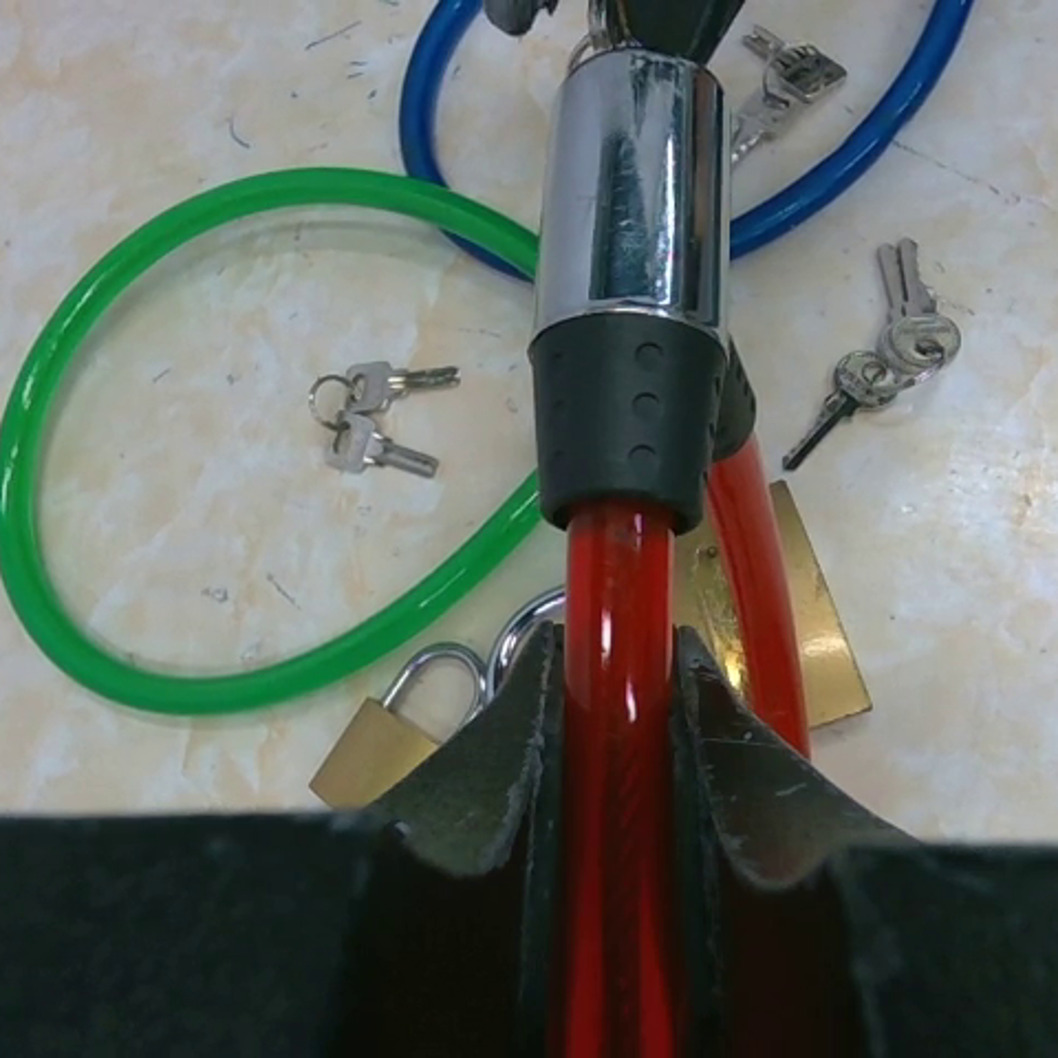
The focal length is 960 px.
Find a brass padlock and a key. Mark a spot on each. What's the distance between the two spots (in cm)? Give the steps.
Brass padlock: pixel (382, 748), depth ≈ 27.2 cm
Key: pixel (869, 384), depth ≈ 27.7 cm
Gap across the image ≈ 17.5 cm
Depth gap = 27.7 - 27.2 = 0.5 cm
Straight-line distance = sqrt(gap across the image^2 + depth gap^2) = sqrt(17.5^2 + 0.5^2) = 17.5 cm
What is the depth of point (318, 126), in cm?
36.4
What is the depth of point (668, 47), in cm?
13.1
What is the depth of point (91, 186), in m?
0.386
